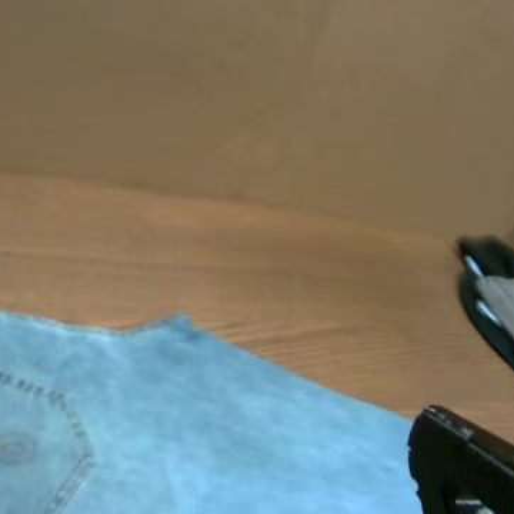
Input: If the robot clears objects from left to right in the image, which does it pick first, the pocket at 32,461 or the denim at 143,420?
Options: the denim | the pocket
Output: the pocket
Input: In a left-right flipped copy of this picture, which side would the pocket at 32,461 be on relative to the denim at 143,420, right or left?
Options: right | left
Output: right
